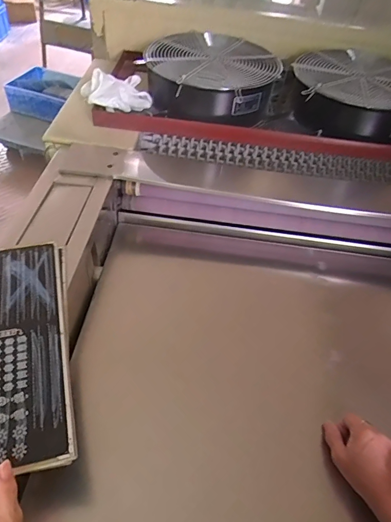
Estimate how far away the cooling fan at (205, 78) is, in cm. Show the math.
Opposite edges: (142, 58), (283, 73)
True span ≈ 35.3 cm
Span in pixels = √((283 - 142)² + (73 - 58)²) = 142 px
Focal length ≈ 380 px
Depth = focal length · true span / span in pixels = 380 · 35.3 / 142 = 94.5 cm
